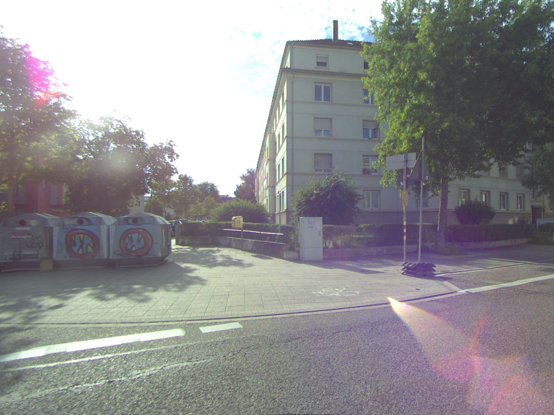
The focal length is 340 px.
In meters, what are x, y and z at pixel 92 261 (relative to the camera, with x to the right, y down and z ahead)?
(-5.53, 1.56, 10.71)

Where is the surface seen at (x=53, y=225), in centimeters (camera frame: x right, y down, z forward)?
(-647, 50, 1043)

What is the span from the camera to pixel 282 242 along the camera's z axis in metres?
11.8

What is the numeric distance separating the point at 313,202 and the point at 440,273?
890 centimetres

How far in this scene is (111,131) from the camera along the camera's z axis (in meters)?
20.0

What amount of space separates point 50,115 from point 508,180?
3596 cm

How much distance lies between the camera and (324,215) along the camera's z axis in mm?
16948

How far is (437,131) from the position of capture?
1243cm

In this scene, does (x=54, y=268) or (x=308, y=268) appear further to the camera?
(x=54, y=268)

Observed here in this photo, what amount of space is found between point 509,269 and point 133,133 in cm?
1882

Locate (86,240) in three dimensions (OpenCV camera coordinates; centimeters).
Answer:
(-551, 93, 1036)

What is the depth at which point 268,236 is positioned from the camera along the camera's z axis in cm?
1331

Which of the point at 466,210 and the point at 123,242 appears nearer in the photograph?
the point at 123,242

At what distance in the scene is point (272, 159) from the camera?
39832 mm

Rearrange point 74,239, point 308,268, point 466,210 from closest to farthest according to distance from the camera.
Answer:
point 308,268
point 74,239
point 466,210

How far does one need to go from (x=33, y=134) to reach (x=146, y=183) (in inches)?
426

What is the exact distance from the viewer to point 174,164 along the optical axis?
24.1 m

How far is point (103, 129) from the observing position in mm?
19573

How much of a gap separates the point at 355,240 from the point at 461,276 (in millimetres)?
6027

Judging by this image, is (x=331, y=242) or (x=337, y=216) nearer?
(x=331, y=242)

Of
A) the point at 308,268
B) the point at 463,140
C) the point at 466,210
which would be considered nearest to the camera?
the point at 308,268

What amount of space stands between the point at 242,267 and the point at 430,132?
966 cm

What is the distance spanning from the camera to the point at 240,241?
1483cm
